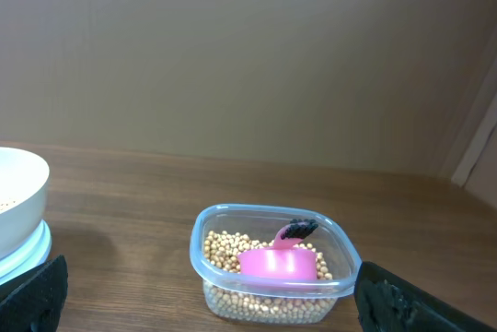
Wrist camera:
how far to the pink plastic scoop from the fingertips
181 mm

